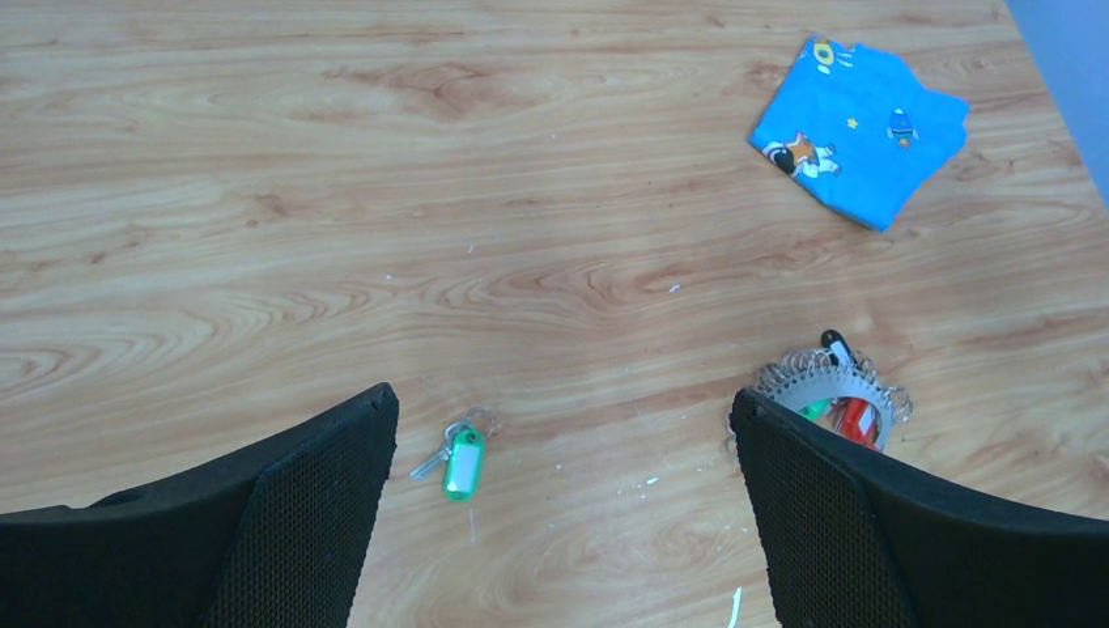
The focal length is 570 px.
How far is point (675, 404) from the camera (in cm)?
43.2
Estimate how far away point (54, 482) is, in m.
0.334
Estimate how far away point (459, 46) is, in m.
0.481
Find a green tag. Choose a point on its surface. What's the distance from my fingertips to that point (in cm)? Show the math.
Where the fingertips would meet: pixel (562, 390), depth ≈ 14.9 cm
Green tag: pixel (467, 445), depth ≈ 38.1 cm
Ahead = object depth - fingertip depth = 38.1 - 14.9 = 23.2 cm
Right of the fingertips ≈ -6.5 cm
Down from the fingertips ≈ 6.6 cm
Straight-line distance = √(ahead² + right² + down²) = √(23.2² + (-6.5)² + 6.6²) = 25.0 cm
